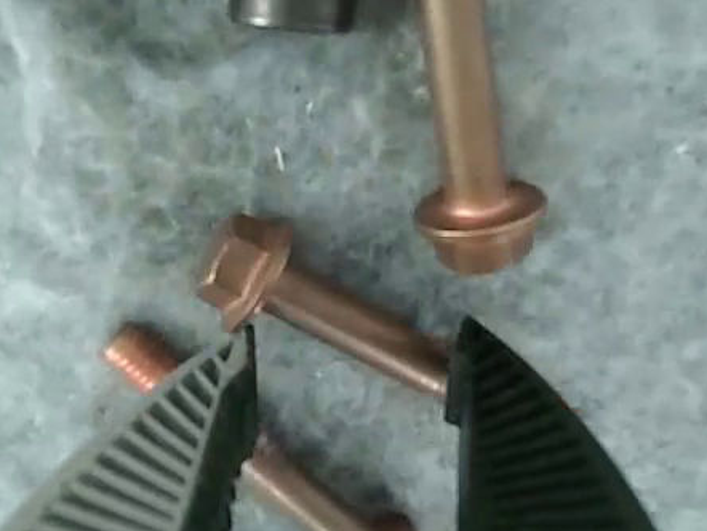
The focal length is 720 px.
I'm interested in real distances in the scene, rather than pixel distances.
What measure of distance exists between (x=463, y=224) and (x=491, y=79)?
0.074 ft

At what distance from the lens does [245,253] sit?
119 millimetres

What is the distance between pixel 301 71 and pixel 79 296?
5.6cm

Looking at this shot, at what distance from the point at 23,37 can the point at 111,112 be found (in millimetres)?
17

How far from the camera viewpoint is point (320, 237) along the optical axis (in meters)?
0.123

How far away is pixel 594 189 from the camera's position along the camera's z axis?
0.399 ft

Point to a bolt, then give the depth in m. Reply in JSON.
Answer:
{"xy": [331, 314], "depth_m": 0.124}

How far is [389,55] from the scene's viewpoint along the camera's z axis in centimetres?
11.3

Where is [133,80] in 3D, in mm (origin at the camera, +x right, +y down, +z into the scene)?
(-35, -29, 114)

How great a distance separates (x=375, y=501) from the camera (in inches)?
5.69

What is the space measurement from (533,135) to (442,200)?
1.8 cm

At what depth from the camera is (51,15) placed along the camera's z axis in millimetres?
110

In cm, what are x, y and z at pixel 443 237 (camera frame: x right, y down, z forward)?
(1.4, -0.4, 11.5)

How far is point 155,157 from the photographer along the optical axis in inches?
4.66

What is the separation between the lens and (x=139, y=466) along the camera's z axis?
3.75 inches
